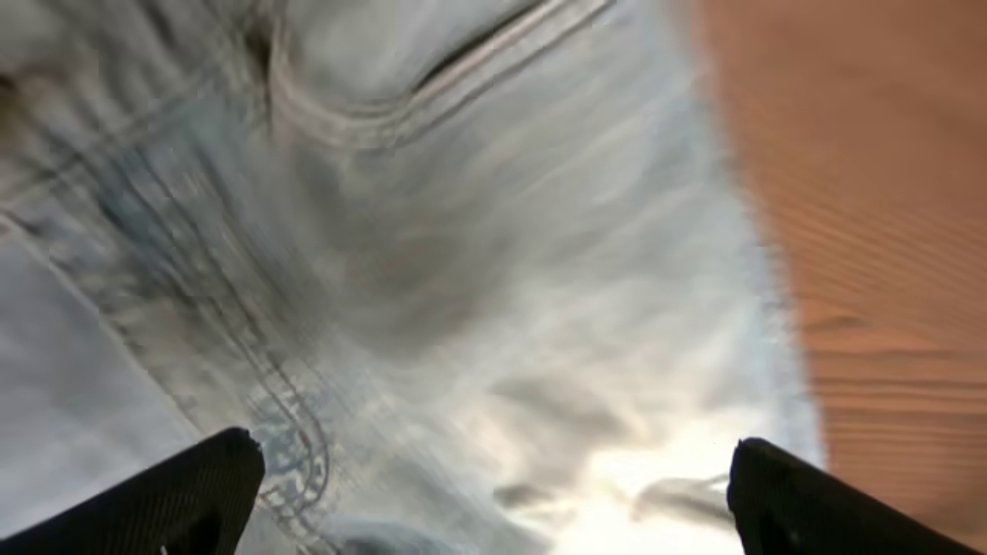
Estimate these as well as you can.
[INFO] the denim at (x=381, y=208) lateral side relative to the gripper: Left
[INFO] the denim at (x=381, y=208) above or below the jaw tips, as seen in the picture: Above
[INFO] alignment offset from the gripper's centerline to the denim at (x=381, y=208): 3.6 centimeters left; 2.2 centimeters up
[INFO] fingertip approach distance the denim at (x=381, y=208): 8.3 centimeters
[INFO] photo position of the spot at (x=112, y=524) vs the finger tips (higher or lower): Lower
